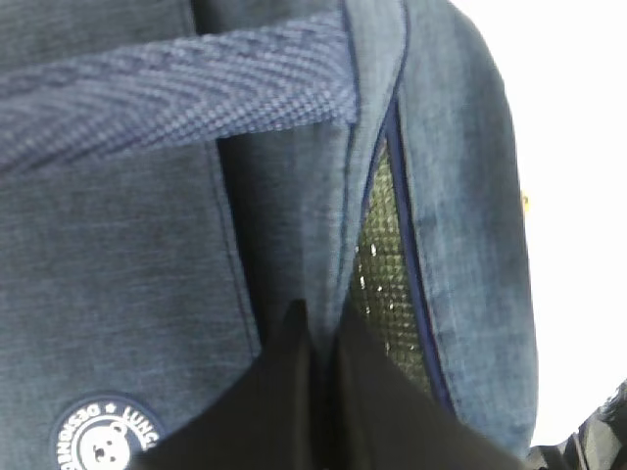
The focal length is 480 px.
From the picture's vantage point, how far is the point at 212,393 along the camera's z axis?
14.1 cm

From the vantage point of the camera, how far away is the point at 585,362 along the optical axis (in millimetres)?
471

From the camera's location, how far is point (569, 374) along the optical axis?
0.460m

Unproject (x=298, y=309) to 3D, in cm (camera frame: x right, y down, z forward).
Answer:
(-0.3, 2.1, 11.0)

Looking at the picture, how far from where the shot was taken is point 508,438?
6.33 inches

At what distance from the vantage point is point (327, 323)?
0.107m

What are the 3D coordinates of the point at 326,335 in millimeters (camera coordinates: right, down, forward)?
(3, 26, 106)

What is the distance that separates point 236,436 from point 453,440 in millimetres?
28

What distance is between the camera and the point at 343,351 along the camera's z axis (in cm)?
9.2

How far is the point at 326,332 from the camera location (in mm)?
107

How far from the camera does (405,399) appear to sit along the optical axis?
0.248 ft

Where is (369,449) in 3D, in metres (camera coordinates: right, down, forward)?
(0.007, 0.029, 0.061)

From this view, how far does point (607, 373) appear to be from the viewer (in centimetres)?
48.8
